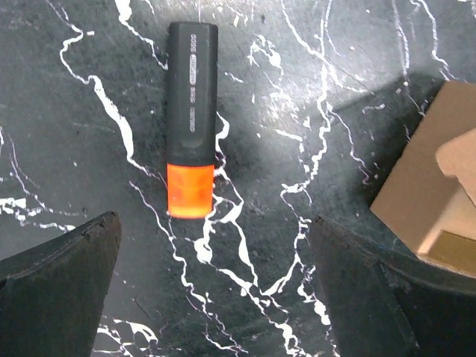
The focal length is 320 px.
the orange-tipped black marker seen at (193,39) span across = 2.5 centimeters
the orange-tipped black marker seen at (193,39) estimated length = 10.5 centimeters
viewer distance to the orange-tipped black marker seen at (193,39) = 15.7 centimeters
